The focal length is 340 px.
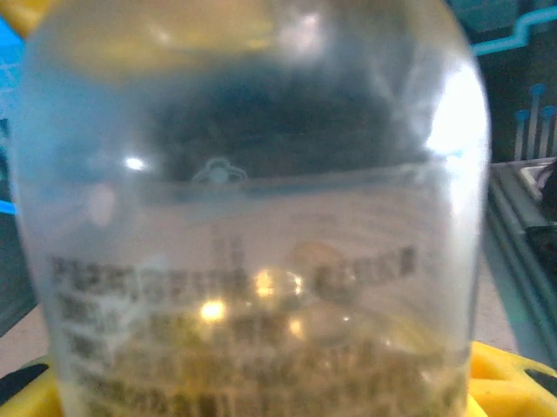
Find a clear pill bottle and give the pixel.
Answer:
[252,217]

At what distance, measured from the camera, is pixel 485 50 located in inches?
20.94

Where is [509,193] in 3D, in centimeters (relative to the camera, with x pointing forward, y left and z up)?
(53.1, -36.6, 2.3)

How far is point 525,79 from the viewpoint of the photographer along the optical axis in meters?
0.536

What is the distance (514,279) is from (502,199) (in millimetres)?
176

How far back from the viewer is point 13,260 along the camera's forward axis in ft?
1.837

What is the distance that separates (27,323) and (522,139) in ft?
2.902

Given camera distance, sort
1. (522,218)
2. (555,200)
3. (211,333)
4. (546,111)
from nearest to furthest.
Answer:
1. (211,333)
2. (555,200)
3. (522,218)
4. (546,111)

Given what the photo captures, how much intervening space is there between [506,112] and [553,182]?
1.026ft

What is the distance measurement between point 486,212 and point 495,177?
9.8 centimetres

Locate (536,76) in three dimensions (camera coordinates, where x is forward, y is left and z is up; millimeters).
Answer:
(530, -408, 209)

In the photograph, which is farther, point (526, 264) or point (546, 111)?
point (546, 111)

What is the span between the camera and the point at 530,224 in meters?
0.459

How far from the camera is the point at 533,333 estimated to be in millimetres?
328

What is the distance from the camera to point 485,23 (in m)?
0.516

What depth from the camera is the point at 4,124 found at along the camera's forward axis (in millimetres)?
560

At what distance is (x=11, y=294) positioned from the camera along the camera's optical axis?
1.811 feet

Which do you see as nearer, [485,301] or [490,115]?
[485,301]
